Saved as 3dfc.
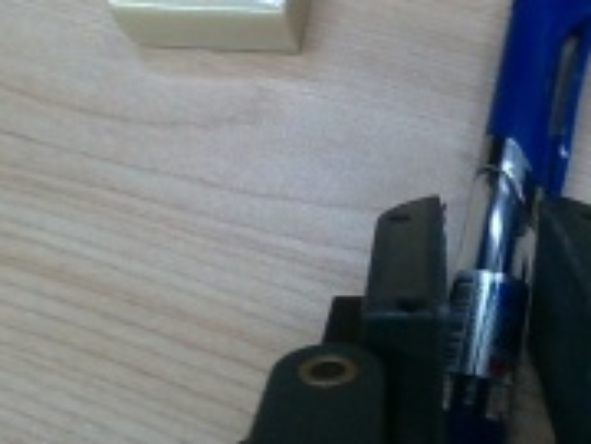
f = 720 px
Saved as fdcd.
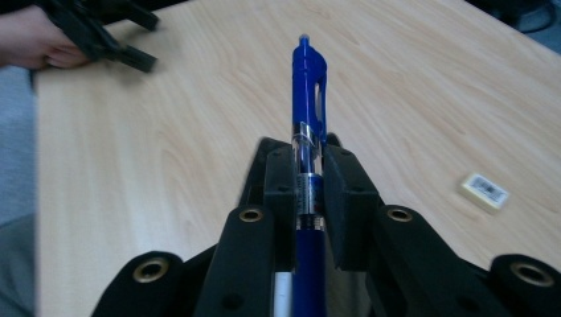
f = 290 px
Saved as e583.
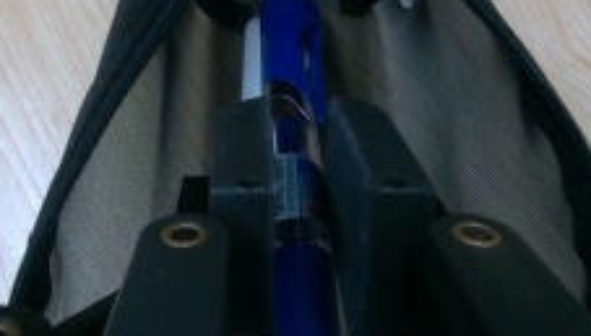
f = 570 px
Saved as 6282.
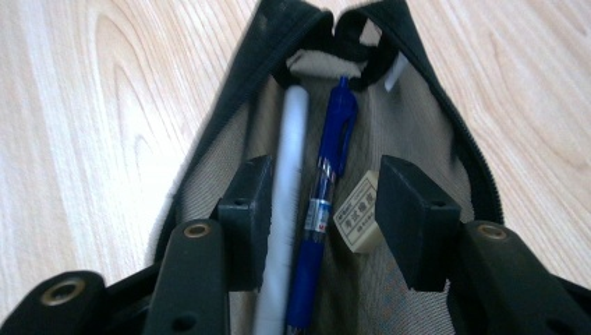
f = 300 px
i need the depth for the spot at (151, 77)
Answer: The picture puts the spot at (151, 77) at a depth of 17.9 cm.
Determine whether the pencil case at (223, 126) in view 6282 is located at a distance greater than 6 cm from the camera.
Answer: yes
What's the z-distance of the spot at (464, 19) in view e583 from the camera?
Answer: The distance between the lens and the spot at (464, 19) in view e583 is 18.8 cm.
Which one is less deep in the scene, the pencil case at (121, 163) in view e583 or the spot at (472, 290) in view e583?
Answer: Comparing the pencil case at (121, 163) in view e583 with the spot at (472, 290) in view e583, the nearer to the camera is the spot at (472, 290) in view e583.
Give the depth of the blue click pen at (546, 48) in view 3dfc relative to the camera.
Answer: Seen from the camera, the blue click pen at (546, 48) in view 3dfc lies at a depth of 9.9 cm.
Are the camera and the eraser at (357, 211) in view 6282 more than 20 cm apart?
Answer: no
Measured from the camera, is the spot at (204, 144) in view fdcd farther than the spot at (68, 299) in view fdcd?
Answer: yes
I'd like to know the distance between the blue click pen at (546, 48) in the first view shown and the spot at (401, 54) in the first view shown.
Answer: Going straight from the blue click pen at (546, 48) in the first view shown to the spot at (401, 54) in the first view shown covers 3.5 cm.
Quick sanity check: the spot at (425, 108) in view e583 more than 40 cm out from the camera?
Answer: no
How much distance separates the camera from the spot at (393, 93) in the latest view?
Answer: Looking through the camera, the spot at (393, 93) in the latest view is about 15.6 cm away.
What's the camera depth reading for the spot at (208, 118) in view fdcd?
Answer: The spot at (208, 118) in view fdcd appears at a camera distance of 32.4 cm.
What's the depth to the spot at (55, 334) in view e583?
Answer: The distance from the camera to the spot at (55, 334) in view e583 is 6.3 cm.
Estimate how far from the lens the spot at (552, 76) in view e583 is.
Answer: Seen from the camera, the spot at (552, 76) in view e583 lies at a depth of 18.3 cm.
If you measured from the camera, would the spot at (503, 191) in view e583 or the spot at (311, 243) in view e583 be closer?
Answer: Looking at the spot at (503, 191) in view e583 and the spot at (311, 243) in view e583, what sits nearer the lens is the spot at (311, 243) in view e583.
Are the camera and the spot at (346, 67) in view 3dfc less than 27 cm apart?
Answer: yes
